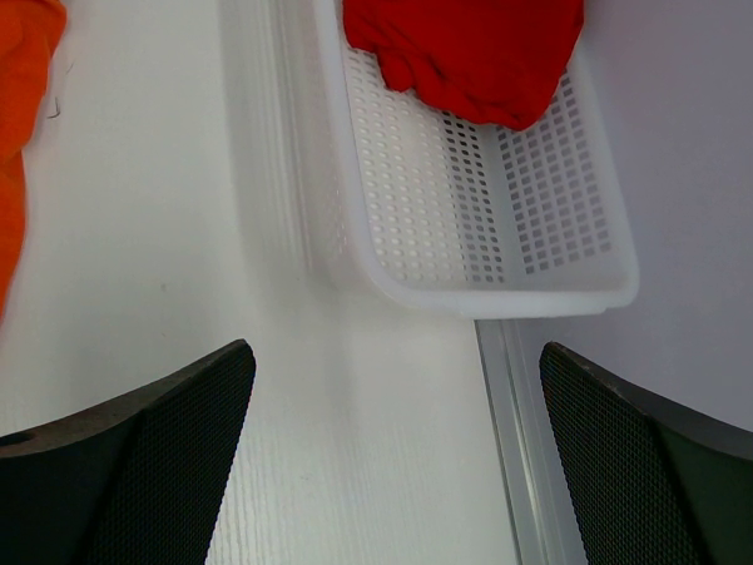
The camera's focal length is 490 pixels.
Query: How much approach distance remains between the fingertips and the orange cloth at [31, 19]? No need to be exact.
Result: roughly 20 centimeters
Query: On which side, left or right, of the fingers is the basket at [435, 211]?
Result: right
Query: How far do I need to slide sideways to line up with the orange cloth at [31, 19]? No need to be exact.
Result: left by 20 centimeters
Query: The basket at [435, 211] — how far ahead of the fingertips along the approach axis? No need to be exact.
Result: roughly 24 centimeters
